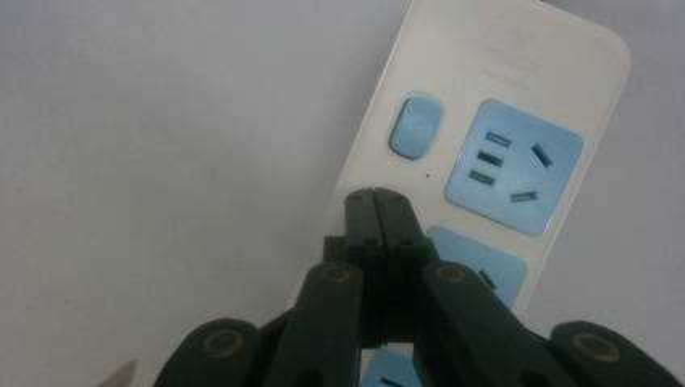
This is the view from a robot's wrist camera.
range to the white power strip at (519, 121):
4.3 inches.
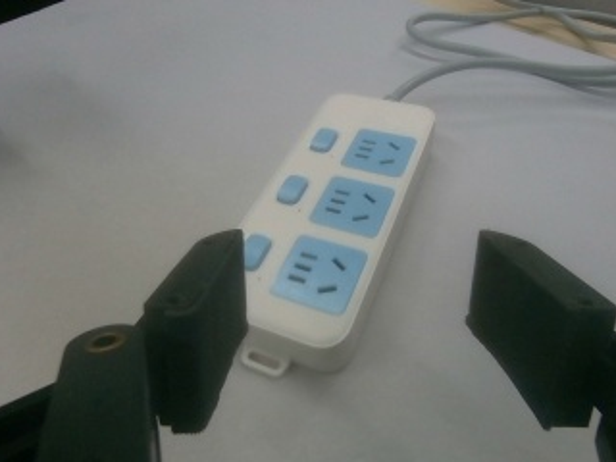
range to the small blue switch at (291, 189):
8.5 inches.
